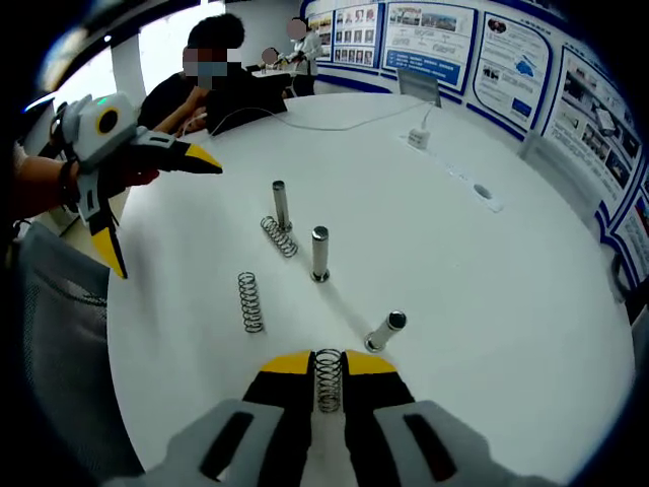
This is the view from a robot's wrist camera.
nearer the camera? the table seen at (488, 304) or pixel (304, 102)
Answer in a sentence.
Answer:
Between the table seen at (488, 304) and pixel (304, 102), the one more in the foreground is the table seen at (488, 304).
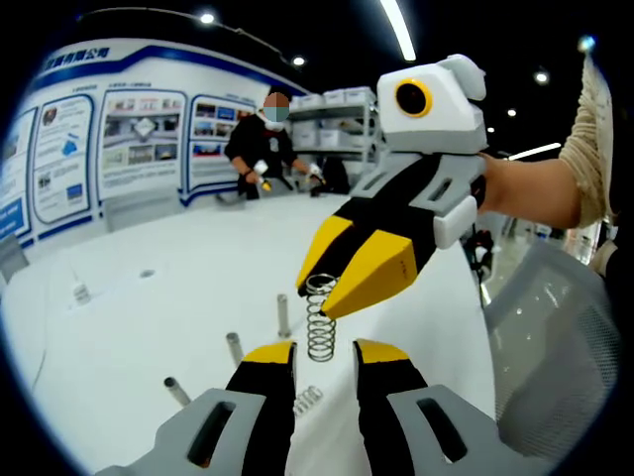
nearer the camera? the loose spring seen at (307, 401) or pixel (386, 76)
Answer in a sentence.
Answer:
Between the loose spring seen at (307, 401) and pixel (386, 76), the one more in the foreground is pixel (386, 76).
